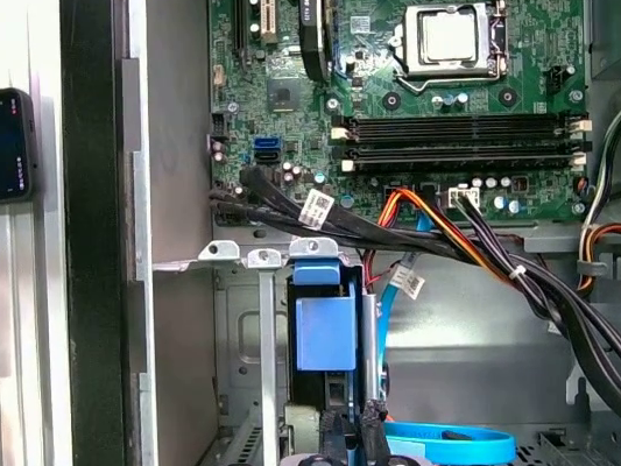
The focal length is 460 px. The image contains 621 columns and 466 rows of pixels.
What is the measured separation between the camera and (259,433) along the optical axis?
28.5 cm

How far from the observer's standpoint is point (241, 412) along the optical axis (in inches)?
12.51

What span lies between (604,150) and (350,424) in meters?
0.245

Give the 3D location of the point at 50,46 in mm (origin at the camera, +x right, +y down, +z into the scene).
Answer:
(-188, -135, 341)

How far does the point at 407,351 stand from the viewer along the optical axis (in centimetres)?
31.6

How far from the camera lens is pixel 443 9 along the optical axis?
30.0cm

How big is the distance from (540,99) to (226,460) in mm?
294

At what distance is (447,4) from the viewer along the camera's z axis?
0.983 feet

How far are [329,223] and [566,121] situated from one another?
166 millimetres

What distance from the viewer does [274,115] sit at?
1.014 ft

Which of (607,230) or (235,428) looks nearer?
(607,230)

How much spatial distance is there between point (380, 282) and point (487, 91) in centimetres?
14.5

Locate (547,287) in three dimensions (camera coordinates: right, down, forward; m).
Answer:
(0.125, 0.029, 0.239)

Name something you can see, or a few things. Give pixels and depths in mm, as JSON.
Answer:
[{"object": "drive cage", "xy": [255, 255], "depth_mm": 166}, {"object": "disk", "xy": [324, 332], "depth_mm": 164}]

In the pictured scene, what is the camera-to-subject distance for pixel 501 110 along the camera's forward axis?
298mm

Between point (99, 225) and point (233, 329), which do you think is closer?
point (99, 225)

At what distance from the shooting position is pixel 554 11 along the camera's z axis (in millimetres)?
298

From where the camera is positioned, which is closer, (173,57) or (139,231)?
(139,231)
